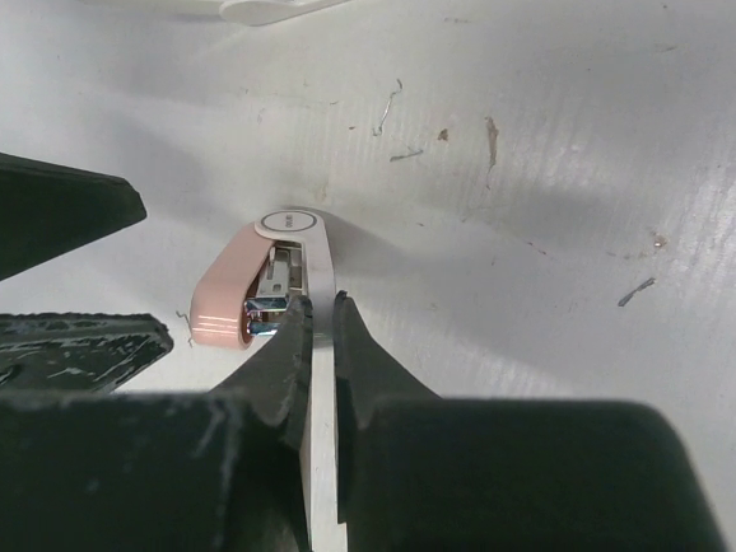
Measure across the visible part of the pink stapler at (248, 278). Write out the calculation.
Actual span ≈ 4.0 cm
Edges: (201, 280), (334, 277)
Span in pixels = √((334 − 201)² + (280 − 277)²) = 133 px
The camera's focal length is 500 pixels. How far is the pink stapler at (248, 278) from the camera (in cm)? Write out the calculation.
Depth = focal length × actual span / span in pixels = 500 × 4.0 / 133 = 15.0 cm
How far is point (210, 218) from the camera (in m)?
0.23
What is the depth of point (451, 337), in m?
0.18
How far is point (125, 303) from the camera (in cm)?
26.9
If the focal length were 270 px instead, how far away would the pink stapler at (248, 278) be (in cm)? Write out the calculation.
Depth = focal length × actual span / span in pixels = 270 × 4.0 / 133 = 8.1 cm
